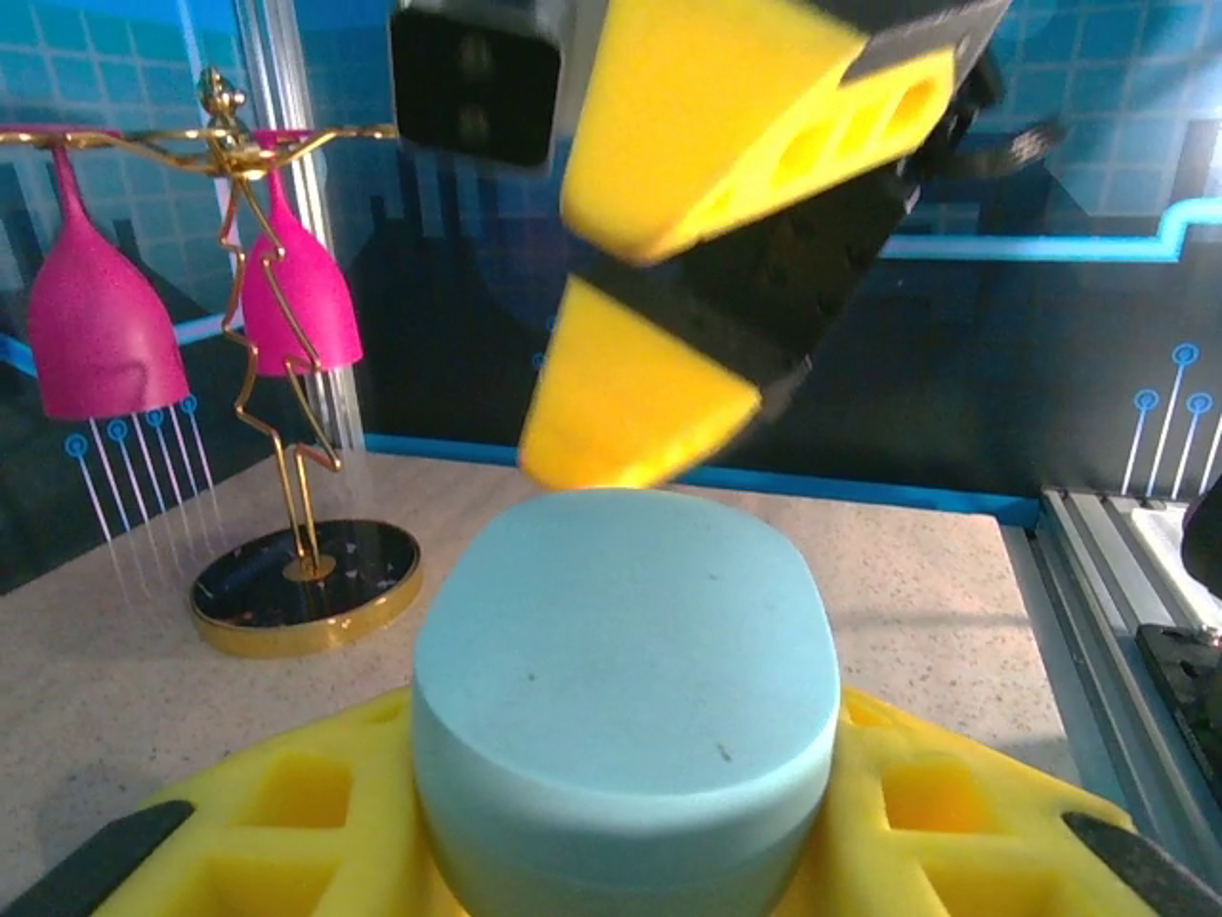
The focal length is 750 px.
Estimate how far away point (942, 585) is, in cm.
51.3
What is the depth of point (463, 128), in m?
0.195
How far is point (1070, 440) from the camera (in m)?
0.624
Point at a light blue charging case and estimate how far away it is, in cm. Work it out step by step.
Position in the image: (625, 705)
Edges: (413, 703), (837, 703)
Size in pixels = 837 − 413 = 424 px
Physical size ≈ 3.5 cm
Distance = focal length × physical size ÷ size in pixels = 750 × 3.5 ÷ 424 = 6.2 cm
